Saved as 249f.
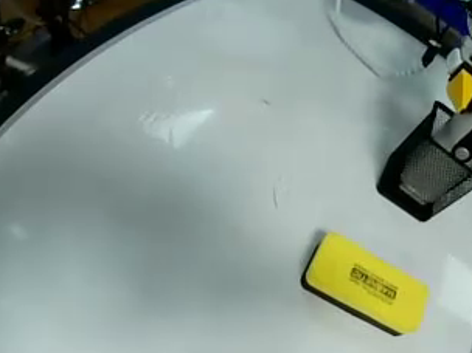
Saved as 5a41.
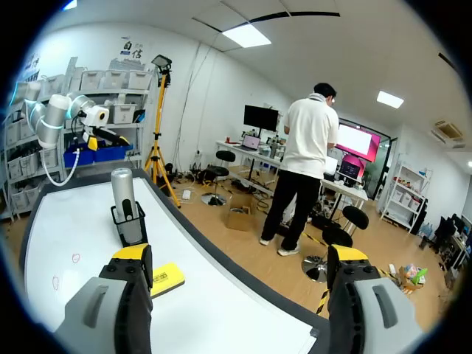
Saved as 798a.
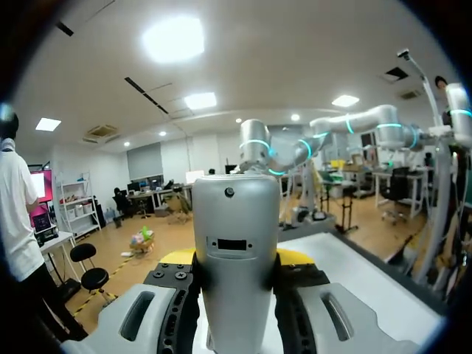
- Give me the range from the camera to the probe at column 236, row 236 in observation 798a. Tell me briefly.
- 2.9 inches.
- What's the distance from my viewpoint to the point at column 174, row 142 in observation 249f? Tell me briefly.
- 12.7 inches or so.
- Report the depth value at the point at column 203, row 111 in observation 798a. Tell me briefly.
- Estimated at 137.3 inches.
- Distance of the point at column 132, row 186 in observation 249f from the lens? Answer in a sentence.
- The depth is 11.4 inches.
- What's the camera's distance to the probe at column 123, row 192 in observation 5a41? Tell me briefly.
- 10.3 inches or so.
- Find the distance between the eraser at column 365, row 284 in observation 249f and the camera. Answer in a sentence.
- Its depth is about 9.4 inches.
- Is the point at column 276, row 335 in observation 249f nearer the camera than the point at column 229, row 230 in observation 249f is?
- Yep.
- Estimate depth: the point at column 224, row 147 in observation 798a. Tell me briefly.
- About 195.1 inches.
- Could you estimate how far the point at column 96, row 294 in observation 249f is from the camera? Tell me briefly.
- Somewhere near 9.2 inches.
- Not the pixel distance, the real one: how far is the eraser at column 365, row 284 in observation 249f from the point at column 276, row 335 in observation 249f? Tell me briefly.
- Roughly 3.3 inches in a straight line.
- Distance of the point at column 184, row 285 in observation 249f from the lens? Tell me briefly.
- Roughly 9.7 inches from the viewpoint.
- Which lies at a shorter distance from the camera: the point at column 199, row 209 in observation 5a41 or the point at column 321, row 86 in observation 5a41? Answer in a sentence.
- The point at column 321, row 86 in observation 5a41 is closer to the camera.
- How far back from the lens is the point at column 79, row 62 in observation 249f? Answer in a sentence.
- I'd say 14.9 inches.
